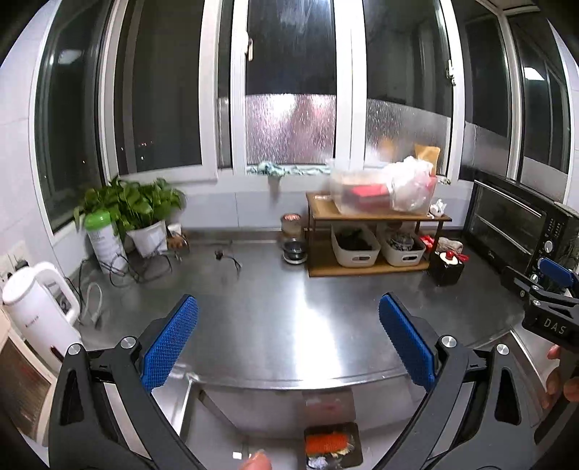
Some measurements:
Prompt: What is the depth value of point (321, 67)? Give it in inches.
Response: 24.4 inches

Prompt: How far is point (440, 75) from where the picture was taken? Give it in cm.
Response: 59.5 centimetres

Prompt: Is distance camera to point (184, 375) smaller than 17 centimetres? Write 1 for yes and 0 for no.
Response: 0

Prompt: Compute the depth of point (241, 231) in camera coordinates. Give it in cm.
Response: 83.7 centimetres

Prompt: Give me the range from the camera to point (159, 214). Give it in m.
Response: 0.694 metres

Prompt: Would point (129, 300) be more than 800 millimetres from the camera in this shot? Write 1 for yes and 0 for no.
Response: 0

